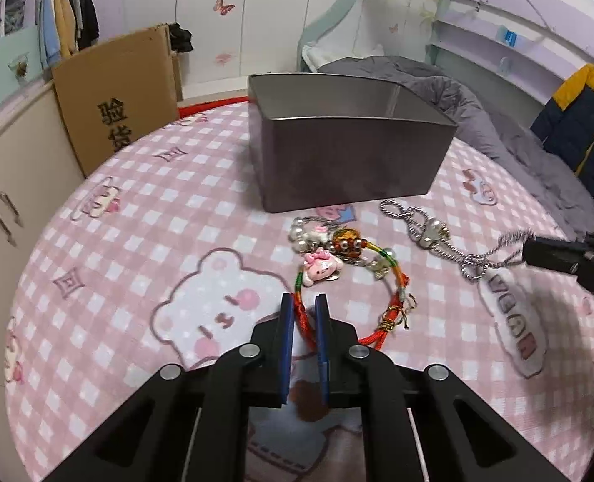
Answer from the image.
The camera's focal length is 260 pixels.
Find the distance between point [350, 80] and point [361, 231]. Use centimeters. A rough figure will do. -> 14 centimeters
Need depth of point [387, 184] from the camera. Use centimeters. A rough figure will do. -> 18 centimeters
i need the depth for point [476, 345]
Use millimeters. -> 116 millimeters
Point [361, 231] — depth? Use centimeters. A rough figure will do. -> 17 centimeters
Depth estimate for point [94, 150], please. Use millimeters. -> 727 millimeters
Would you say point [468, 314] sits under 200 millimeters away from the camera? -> yes
